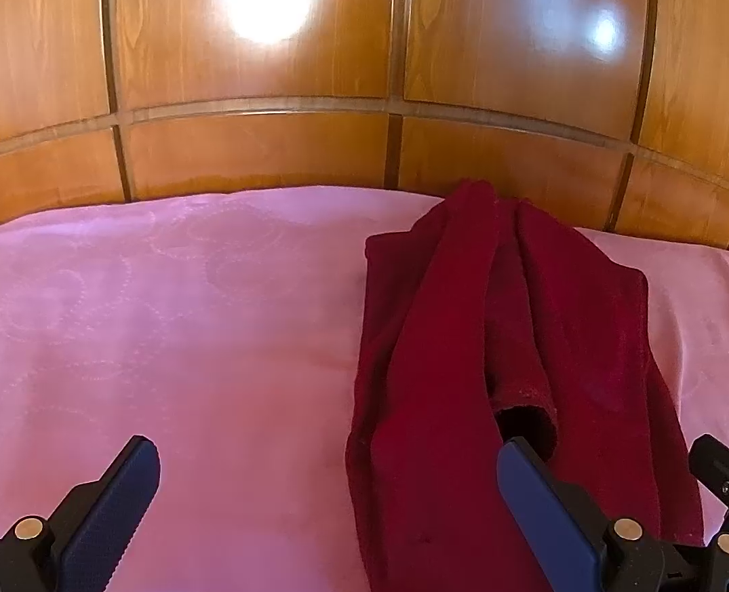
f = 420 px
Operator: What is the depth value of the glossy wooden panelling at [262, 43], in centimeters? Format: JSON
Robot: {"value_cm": 45.5}
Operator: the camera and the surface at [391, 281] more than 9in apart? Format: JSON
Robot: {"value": true}
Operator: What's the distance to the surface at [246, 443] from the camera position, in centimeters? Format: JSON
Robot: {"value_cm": 19.3}
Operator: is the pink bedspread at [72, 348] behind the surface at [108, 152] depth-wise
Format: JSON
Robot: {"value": false}
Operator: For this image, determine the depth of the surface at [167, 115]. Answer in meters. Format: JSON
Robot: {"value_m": 0.494}
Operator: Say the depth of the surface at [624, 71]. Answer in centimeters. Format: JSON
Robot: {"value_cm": 46.6}
